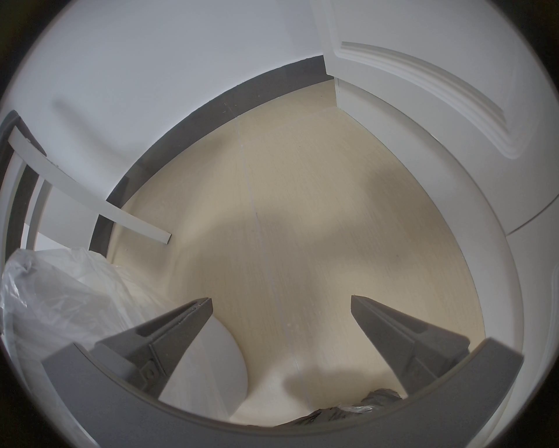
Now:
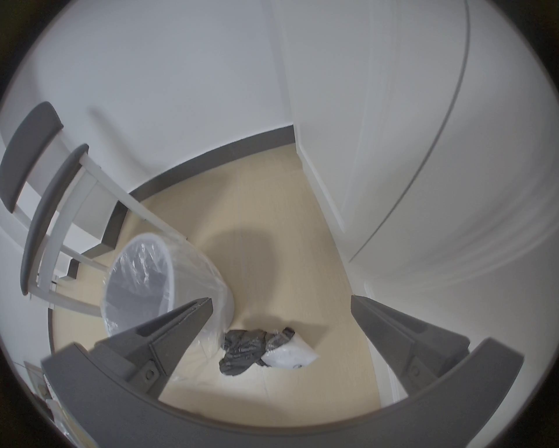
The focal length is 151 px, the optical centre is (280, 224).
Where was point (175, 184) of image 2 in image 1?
[161, 169]
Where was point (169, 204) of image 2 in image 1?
[153, 194]
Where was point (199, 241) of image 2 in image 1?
[188, 237]
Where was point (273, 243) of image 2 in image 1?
[325, 219]
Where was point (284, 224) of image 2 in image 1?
[337, 183]
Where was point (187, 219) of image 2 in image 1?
[172, 207]
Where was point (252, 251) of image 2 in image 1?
[283, 243]
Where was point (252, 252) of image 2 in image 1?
[284, 244]
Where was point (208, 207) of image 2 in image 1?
[199, 183]
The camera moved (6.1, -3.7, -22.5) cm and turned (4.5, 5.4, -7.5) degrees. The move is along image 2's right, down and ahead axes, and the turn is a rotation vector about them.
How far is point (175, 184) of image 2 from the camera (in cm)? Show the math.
Match in image 1: (161, 169)
Lens distortion: too large to triangulate
Depth by eye ≈ 69.0 cm
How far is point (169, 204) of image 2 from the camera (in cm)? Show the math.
Match in image 1: (153, 194)
Lens distortion: too large to triangulate
Depth by eye ≈ 62.4 cm
